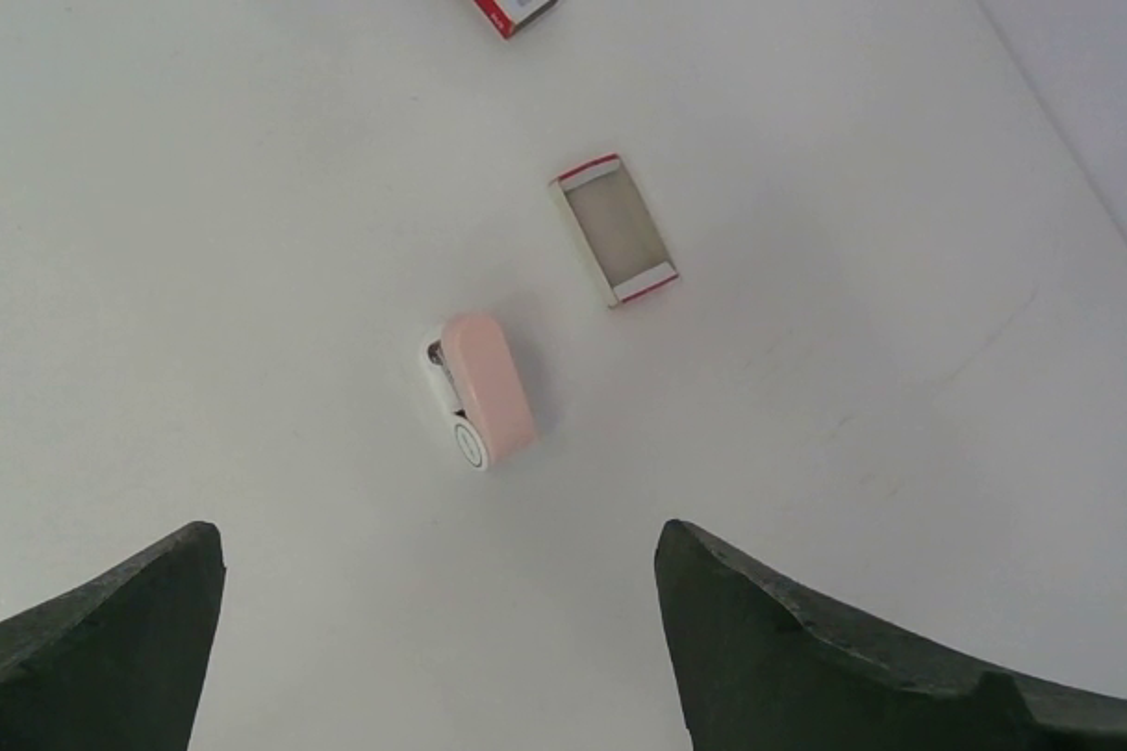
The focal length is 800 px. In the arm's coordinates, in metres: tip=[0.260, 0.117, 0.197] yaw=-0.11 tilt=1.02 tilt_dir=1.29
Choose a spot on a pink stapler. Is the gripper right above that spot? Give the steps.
Pink stapler: at (484, 390)
Where the gripper would land: (321, 535)
Gap right in the image ≈ 0.062 m
Gap up in the image ≈ 0.058 m
Image right, in the arm's axes = (cos(yaw), sin(yaw)) = (cos(-0.11), sin(-0.11)) = (0.994, -0.110)
Image up, in the arm's axes = (-sin(yaw), cos(yaw)) = (0.110, 0.994)
Move = gap right · image right + gap up · image up = 0.062 · (0.994, -0.110) + 0.058 · (0.110, 0.994) = (0.068, 0.051) m
Goal = tip + move = (0.260, 0.117) + (0.068, 0.051) = (0.328, 0.168) m
Length of the move = √(0.068² + 0.051²) = 0.085 m
Lined up (within 0.02 m)? 0.085 ≥ 0.02, so no
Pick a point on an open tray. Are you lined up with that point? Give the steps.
Open tray: at (614, 230)
Where the gripper would land: (321, 535)
Gap right in the image ≈ 0.141 m
Gap up in the image ≈ 0.146 m
Image right, in the arm's axes = (cos(yaw), sin(yaw)) = (cos(-0.11), sin(-0.11)) = (0.994, -0.110)
Image up, in the arm's axes = (-sin(yaw), cos(yaw)) = (0.110, 0.994)
Move = gap right · image right + gap up · image up = 0.141 · (0.994, -0.110) + 0.146 · (0.110, 0.994) = (0.156, 0.130) m
Goal = tip + move = (0.260, 0.117) + (0.156, 0.130) = (0.416, 0.247) m
Length of the move = √(0.156² + 0.130²) = 0.203 m
Lined up (within 0.02 m)? 0.203 ≥ 0.02, so no
